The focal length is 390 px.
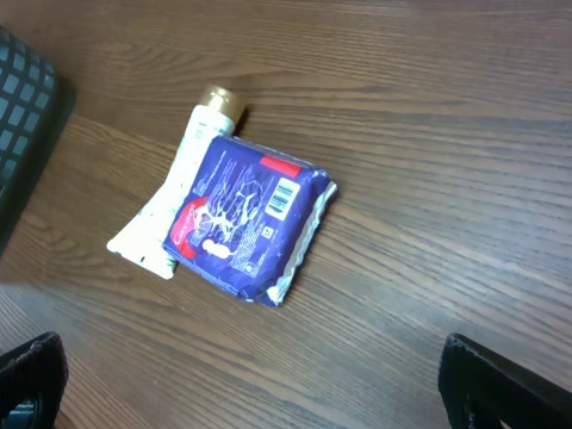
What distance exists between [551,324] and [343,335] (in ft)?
0.49

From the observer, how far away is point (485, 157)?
13.00 inches

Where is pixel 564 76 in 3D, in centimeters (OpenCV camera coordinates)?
(21.7, -10.8, 32.2)

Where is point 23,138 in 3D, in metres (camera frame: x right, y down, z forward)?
(-0.360, -0.104, 0.495)

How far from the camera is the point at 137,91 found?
0.51 metres

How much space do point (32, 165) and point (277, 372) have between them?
45.5cm

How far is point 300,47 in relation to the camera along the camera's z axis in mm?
422

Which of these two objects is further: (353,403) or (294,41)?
(294,41)

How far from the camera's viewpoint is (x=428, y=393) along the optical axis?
1.016 ft

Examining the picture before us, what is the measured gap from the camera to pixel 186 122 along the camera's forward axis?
18.22 inches

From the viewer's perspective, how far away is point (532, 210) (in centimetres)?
31.1

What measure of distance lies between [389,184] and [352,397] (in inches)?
7.31

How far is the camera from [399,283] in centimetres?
33.4

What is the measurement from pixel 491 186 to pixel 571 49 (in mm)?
124

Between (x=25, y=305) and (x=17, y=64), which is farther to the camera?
(x=25, y=305)

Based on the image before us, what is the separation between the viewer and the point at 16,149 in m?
0.49

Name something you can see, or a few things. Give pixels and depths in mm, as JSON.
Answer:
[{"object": "white tube", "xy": [171, 190], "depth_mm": 406}, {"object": "purple packet", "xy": [243, 215], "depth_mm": 336}]

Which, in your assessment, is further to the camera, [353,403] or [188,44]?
[188,44]
